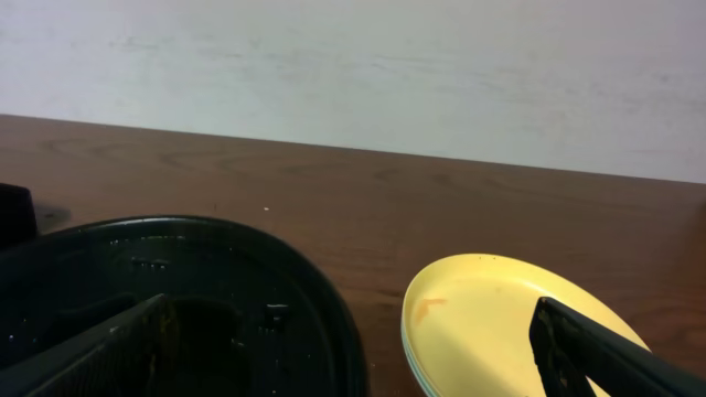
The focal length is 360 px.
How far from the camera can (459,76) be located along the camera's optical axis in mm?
562

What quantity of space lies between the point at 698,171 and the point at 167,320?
0.815m

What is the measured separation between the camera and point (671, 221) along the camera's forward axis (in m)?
0.488

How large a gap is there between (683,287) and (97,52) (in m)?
0.867

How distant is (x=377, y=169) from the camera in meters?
0.564

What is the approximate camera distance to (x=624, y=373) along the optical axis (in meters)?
0.063

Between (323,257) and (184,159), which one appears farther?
(184,159)

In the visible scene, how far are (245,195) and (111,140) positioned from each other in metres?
0.298

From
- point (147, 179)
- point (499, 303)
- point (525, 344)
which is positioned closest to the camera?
point (525, 344)

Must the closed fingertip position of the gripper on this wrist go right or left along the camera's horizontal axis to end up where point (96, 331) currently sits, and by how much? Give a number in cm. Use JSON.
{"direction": "left", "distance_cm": 5.3}

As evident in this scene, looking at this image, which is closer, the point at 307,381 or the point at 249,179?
the point at 307,381

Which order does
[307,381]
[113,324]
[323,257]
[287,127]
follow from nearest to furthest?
[113,324], [307,381], [323,257], [287,127]

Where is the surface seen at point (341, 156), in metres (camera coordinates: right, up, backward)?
(-0.014, 0.068, -0.596)

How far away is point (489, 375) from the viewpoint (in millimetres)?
265

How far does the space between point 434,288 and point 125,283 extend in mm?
276

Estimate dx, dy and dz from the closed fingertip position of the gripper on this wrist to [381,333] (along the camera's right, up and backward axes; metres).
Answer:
(0.026, -0.078, -0.201)

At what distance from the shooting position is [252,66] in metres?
0.579

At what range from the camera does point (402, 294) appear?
335 mm

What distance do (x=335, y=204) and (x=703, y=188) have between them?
62.4 cm

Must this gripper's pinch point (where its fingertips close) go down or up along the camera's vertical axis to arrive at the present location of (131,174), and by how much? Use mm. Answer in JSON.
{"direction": "up", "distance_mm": 66}

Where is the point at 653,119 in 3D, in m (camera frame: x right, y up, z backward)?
(0.483, 0.123, -0.563)

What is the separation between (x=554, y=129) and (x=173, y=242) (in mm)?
585

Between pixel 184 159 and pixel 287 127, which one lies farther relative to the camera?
pixel 287 127

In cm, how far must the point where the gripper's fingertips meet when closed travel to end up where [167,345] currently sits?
4.6

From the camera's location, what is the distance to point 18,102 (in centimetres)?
64.9

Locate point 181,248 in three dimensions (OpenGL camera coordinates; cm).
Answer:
(-17.2, -5.3, -36.5)

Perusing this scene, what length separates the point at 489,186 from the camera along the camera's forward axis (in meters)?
0.538
